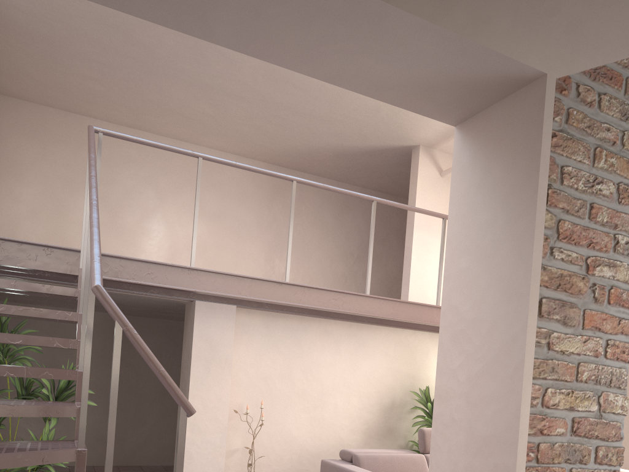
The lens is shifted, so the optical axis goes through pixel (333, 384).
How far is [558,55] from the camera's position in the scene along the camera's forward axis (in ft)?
4.96

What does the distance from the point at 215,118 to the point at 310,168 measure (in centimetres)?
168

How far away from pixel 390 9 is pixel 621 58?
2.60 ft

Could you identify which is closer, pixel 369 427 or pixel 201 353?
pixel 201 353

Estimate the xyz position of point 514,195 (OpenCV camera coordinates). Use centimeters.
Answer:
(51, -54, 158)

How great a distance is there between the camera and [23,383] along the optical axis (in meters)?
4.82

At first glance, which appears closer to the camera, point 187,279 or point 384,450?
point 187,279

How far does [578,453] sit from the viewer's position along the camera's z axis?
1621 mm

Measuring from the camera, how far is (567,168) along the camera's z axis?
155 centimetres

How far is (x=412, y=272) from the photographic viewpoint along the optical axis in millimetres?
6713

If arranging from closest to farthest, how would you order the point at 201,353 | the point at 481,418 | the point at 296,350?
the point at 481,418, the point at 201,353, the point at 296,350

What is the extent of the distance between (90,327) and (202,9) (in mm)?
1745

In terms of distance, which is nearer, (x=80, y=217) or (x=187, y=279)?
(x=187, y=279)

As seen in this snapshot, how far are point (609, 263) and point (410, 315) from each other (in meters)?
4.13

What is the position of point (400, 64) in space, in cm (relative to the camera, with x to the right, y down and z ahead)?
(18, -87, 151)

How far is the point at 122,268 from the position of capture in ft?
14.7

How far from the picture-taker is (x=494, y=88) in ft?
5.21

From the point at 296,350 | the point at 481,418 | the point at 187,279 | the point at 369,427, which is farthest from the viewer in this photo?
the point at 369,427

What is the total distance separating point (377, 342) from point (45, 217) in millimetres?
4112

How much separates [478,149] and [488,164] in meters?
0.08

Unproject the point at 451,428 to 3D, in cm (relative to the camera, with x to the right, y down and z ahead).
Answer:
(37, 14, 176)

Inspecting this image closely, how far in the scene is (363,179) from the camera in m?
7.97

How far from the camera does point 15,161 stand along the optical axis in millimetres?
6292
